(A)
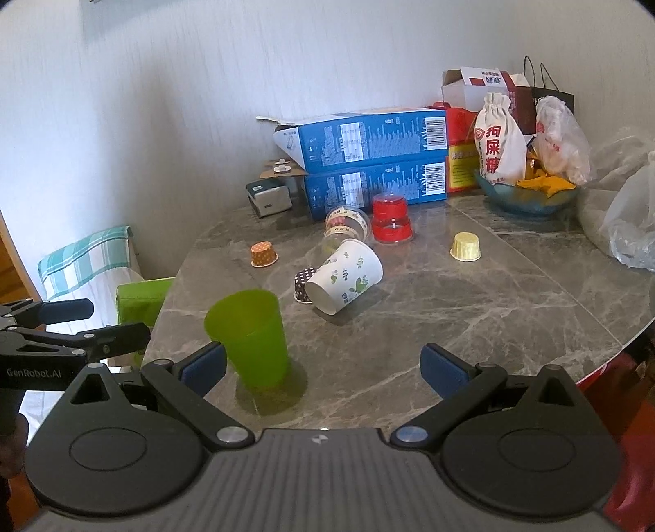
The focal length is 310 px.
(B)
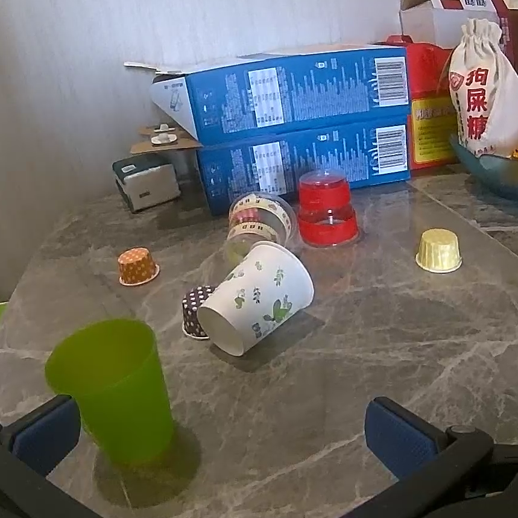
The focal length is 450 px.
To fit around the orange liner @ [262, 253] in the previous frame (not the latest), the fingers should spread 4.6 centimeters.
